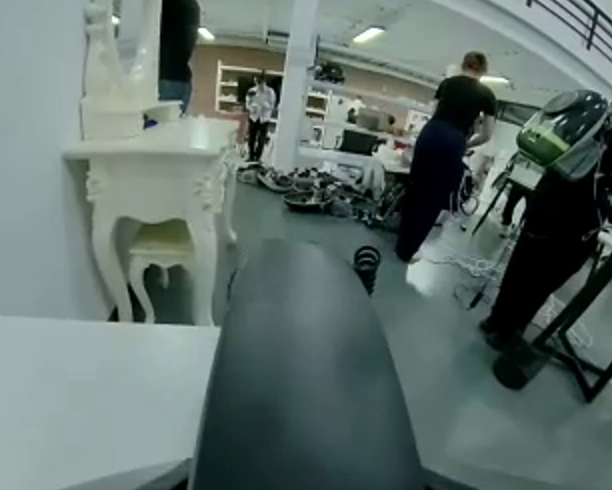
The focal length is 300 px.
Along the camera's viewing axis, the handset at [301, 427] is 7.0cm out.
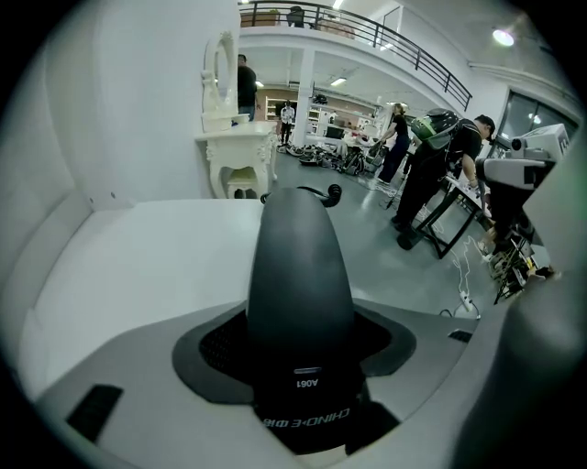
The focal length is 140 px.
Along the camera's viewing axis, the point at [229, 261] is 13.1cm out.
